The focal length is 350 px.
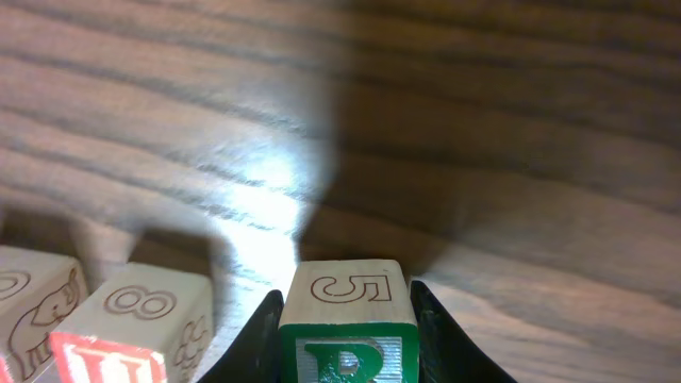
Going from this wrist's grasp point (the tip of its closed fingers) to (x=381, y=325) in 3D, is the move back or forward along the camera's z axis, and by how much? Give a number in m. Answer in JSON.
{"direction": "back", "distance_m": 0.021}

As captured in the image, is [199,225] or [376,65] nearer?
[376,65]

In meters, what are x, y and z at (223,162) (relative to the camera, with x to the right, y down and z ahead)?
(-0.031, -0.008, 0.095)

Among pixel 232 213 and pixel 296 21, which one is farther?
pixel 232 213

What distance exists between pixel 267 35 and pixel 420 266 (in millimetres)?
75

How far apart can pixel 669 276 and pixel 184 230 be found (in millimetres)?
140

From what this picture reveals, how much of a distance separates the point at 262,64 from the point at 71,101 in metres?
0.055

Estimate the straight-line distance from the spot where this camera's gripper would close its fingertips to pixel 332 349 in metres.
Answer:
0.020

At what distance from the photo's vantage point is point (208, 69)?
8.6 cm

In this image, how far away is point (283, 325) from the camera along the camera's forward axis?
0.075 metres

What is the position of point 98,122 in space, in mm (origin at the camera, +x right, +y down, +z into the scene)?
(-66, -19, 95)

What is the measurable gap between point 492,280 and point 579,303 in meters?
0.027

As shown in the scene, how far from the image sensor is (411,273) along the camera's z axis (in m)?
0.104

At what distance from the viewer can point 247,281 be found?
112 mm

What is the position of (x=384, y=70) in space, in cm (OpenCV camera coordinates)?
(1.1, -2.8, 8.1)

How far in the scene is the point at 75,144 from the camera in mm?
98

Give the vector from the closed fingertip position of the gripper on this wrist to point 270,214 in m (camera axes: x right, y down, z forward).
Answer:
(-0.019, -0.028, 0.006)

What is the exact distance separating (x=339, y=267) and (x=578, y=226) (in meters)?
0.065

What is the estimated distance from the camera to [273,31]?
0.264 feet

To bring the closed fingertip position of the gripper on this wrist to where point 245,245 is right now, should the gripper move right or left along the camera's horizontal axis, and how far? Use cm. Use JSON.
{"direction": "left", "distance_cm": 2.8}

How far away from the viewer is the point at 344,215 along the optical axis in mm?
98

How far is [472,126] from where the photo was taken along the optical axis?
0.276 feet

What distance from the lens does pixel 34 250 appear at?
0.384ft

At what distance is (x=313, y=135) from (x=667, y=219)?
0.094m

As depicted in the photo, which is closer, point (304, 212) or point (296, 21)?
point (296, 21)
